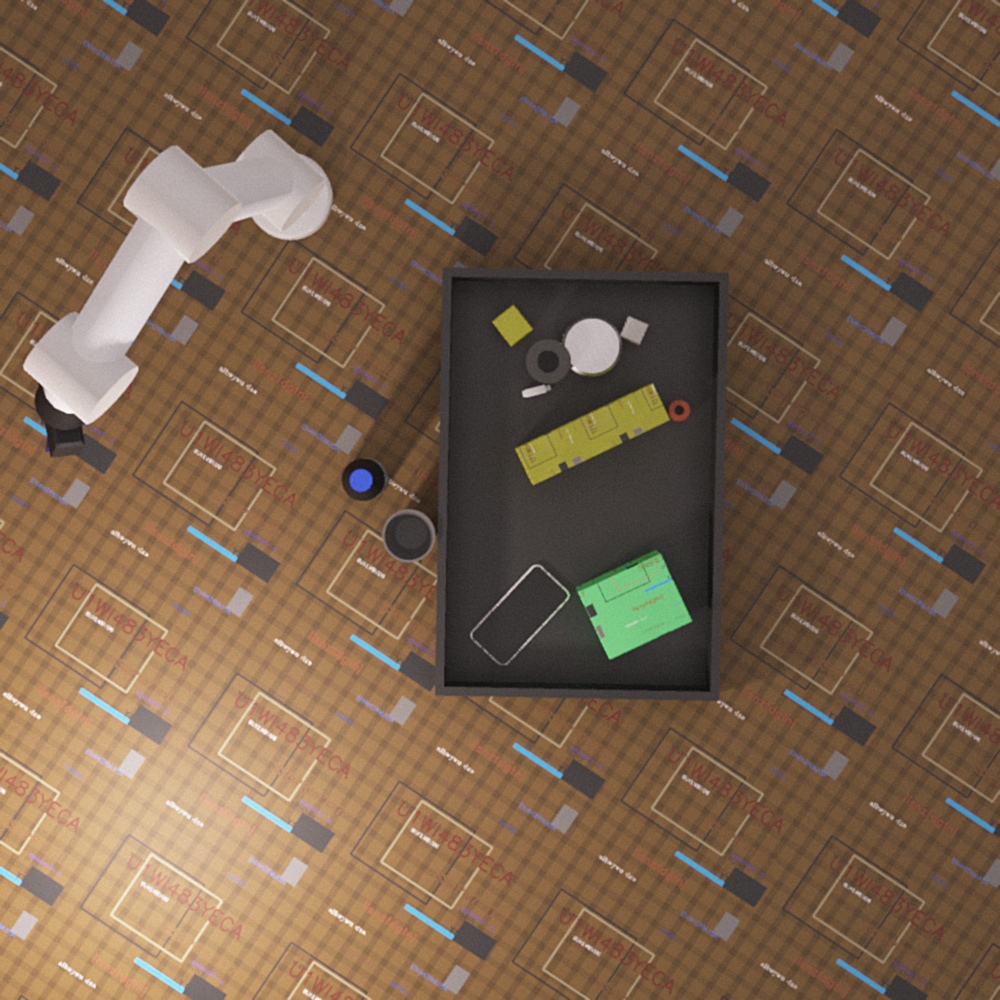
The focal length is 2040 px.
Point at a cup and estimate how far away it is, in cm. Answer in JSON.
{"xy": [408, 535], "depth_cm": 292.8}
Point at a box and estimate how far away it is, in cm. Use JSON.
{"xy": [592, 434], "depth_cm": 276.0}
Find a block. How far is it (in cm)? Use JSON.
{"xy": [633, 330], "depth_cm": 289.1}
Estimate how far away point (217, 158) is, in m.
2.916
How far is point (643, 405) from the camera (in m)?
2.759
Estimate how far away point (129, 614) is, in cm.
293.5
